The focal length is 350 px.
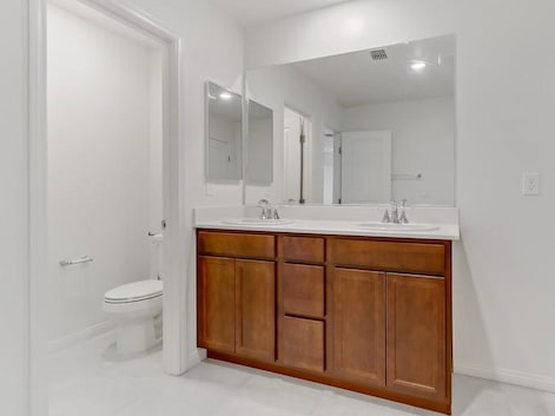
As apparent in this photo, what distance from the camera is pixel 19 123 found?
4.56 feet

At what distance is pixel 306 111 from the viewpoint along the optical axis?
2505 mm

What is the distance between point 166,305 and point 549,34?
2.63 meters

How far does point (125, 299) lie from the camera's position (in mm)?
2321

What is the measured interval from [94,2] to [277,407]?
2.08 metres

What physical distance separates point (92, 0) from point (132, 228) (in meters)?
1.85

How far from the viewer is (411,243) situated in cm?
157

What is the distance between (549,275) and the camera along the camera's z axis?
1.75 m

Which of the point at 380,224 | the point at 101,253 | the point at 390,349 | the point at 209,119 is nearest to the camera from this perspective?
the point at 390,349

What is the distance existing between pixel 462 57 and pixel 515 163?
690 mm

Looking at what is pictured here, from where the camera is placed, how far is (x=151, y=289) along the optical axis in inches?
98.9

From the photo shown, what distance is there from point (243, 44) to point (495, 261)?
2279 mm

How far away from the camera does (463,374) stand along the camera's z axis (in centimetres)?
197

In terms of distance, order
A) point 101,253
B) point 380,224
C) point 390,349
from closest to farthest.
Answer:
point 390,349 < point 380,224 < point 101,253

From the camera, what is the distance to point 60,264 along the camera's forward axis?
260 cm

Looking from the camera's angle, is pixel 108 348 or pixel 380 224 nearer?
pixel 380 224

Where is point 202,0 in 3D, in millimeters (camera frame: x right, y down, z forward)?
(-472, -1324, 2246)

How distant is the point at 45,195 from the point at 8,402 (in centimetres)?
75

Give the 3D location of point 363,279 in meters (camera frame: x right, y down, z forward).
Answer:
(0.43, 0.35, 1.70)

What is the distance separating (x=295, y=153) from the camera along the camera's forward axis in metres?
2.57

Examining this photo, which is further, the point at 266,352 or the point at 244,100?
the point at 244,100

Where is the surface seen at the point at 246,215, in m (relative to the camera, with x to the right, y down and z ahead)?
(-0.22, 0.05, 2.69)

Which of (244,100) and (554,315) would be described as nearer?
(554,315)
